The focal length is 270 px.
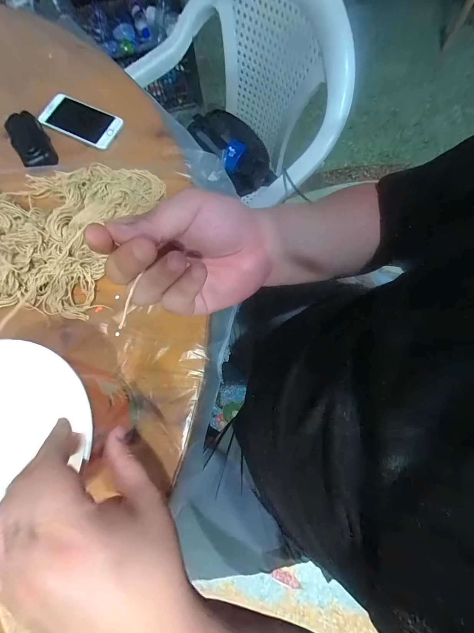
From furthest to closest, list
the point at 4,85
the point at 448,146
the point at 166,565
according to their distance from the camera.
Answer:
the point at 448,146, the point at 4,85, the point at 166,565

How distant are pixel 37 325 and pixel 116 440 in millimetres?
241

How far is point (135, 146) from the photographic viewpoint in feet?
1.402

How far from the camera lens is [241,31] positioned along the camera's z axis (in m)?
0.617

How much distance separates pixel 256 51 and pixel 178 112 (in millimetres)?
868

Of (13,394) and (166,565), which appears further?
(13,394)

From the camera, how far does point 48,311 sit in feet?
1.207

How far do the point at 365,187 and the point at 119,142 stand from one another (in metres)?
0.380

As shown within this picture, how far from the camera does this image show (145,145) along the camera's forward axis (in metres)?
0.427

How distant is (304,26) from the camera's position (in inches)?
20.83

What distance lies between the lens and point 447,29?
1729mm

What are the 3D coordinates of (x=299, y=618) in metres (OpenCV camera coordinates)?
(0.208, 1.000, 0.890)

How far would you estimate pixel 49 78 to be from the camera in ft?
1.540

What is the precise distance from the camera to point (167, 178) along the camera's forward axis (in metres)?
0.410

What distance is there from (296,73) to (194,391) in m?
0.722

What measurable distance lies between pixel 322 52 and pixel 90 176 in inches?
20.67

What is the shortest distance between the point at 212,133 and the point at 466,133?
1807mm

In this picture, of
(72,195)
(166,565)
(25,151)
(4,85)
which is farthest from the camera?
(4,85)

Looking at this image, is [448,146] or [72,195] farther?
[448,146]

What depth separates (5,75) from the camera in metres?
0.475

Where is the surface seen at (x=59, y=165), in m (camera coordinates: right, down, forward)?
(-0.272, -0.231, 0.411)

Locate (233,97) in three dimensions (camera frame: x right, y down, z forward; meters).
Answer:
(-0.009, -0.600, 0.735)

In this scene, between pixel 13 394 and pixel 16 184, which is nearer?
pixel 13 394
